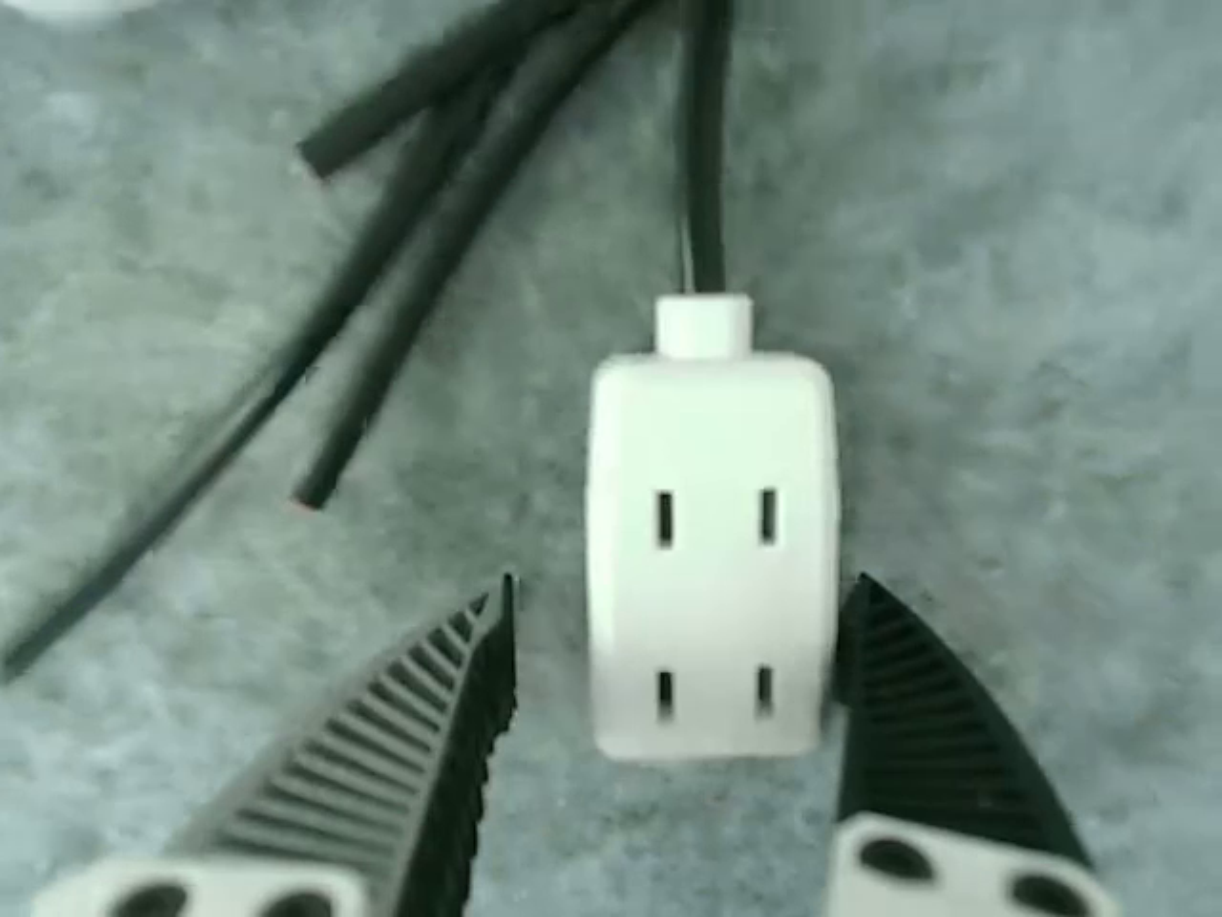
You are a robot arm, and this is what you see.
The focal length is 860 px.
<question>Before I go further, how long is the white two-outlet socket? (Unit: inches)</question>
<answer>2.3in</answer>
<question>Hey, how wide's the white two-outlet socket? (Unit: inches)</question>
<answer>1.2in</answer>
<question>So how far away from us is the white two-outlet socket in this picture? (Unit: inches)</question>
<answer>4.2in</answer>
